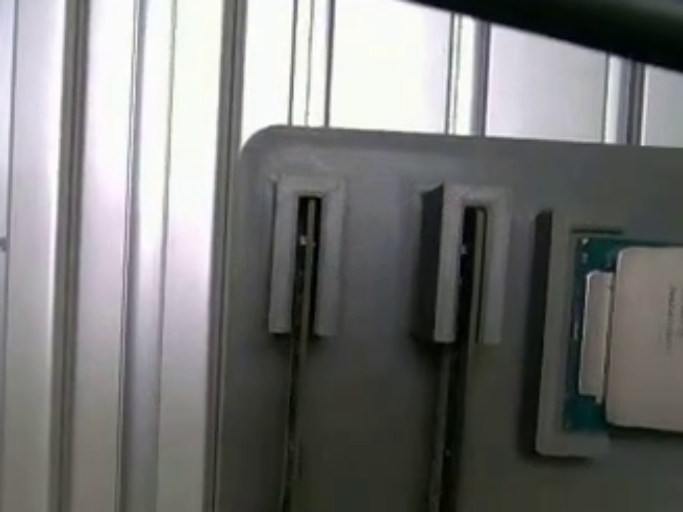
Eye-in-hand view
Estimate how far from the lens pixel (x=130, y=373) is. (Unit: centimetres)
Its depth is about 20.7 centimetres.
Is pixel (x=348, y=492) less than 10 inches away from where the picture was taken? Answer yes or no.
Yes
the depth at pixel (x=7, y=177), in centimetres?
Approximately 20.6 centimetres.
